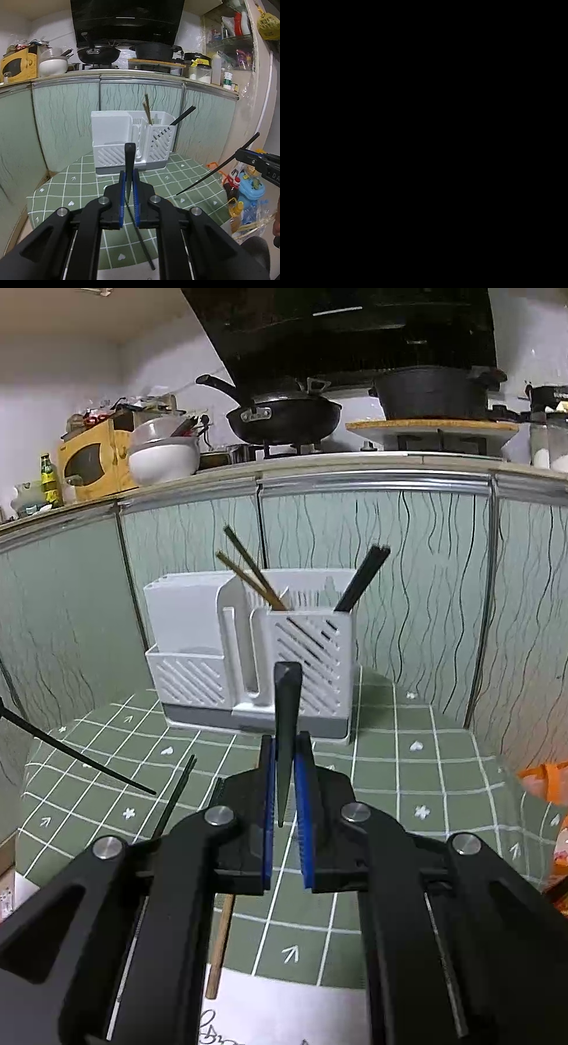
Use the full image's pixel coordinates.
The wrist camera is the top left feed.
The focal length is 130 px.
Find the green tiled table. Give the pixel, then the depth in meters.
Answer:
[85, 185], 0.341 meters

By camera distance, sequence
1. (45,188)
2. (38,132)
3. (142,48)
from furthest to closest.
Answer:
(142,48) → (38,132) → (45,188)

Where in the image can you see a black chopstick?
(130, 159)

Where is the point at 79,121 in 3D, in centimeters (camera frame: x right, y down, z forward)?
(-34.3, -10.7, 69.6)

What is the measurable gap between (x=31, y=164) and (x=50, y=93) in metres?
0.468

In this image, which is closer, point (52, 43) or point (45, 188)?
point (45, 188)

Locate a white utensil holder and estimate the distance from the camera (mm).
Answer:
[112,127], 347 mm

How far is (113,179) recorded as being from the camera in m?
0.381

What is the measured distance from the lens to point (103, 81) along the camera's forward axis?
0.617 meters

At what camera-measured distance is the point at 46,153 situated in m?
0.765

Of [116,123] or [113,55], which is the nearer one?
[116,123]

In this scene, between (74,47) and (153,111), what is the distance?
115.0cm

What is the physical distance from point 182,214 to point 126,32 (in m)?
1.265

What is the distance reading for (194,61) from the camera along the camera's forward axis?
84.1cm

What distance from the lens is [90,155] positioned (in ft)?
1.592

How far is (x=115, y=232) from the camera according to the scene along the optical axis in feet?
0.755

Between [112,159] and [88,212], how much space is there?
1.023 feet

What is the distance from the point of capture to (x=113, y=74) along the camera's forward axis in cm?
61.5

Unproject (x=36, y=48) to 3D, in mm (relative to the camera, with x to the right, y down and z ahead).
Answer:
(-754, -712, 582)

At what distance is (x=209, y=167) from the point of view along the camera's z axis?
79.7 cm
